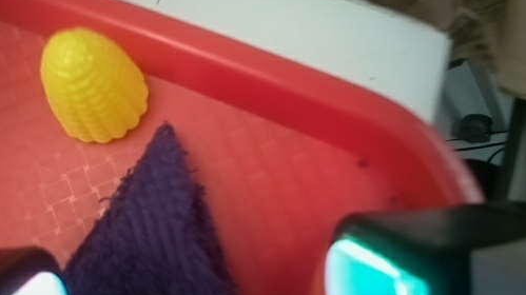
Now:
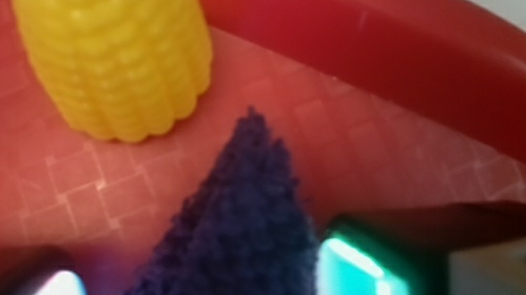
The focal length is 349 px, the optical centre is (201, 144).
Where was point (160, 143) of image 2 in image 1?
[120, 143]
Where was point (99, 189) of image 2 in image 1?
[85, 170]
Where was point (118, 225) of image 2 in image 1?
[96, 190]
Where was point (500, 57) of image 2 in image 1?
[299, 88]
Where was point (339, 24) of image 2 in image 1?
[213, 74]
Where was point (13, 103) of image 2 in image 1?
[34, 123]
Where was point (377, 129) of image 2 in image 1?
[245, 131]
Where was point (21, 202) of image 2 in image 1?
[41, 179]
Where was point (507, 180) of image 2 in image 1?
[328, 159]
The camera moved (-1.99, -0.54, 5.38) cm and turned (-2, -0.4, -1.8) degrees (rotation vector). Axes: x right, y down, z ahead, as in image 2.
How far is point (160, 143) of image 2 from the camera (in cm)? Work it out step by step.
Match in image 1: (120, 143)
Lens distortion: small
Without the rotation = (120, 143) rotated by (2, 0.4, 1.8) degrees = (123, 128)
Shift in x = 123 - 160 = -37 px
Pixels from centre = 123 - 201 = -78 px
Depth = (focal length * move right - pixels from centre * move ahead) / shift = (349 * (-1.99) - (-78) * 5.38) / (-37) = (-694.51 - (-419.64)) / (-37) = -274.87 / (-37) = 7.4 cm
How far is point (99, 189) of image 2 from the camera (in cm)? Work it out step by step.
Match in image 1: (85, 170)
Lens distortion: small
Without the rotation = (85, 170) rotated by (2, 0.4, 1.8) degrees = (87, 154)
Shift in y = 154 - 189 = -35 px
Pixels from centre = 154 - 144 = 10 px
Depth = (focal length * move down - pixels from centre * move ahead) / shift = (349 * (-0.54) - 10 * 5.38) / (-35) = (-188.46 - 53.8) / (-35) = -242.26 / (-35) = 6.9 cm
